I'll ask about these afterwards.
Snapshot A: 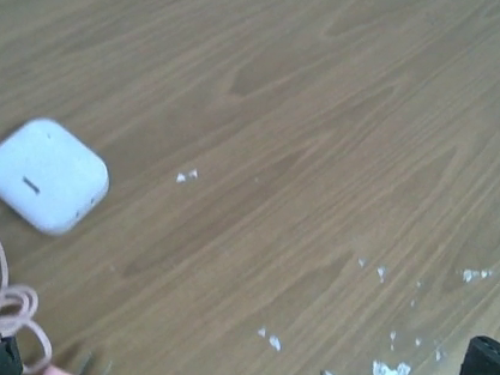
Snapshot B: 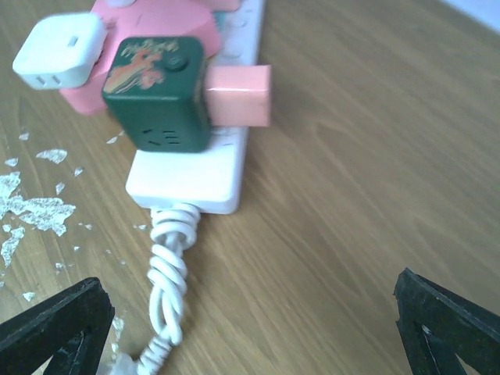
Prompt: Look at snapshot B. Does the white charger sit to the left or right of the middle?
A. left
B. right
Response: A.

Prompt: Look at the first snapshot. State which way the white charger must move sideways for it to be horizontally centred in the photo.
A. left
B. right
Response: B.

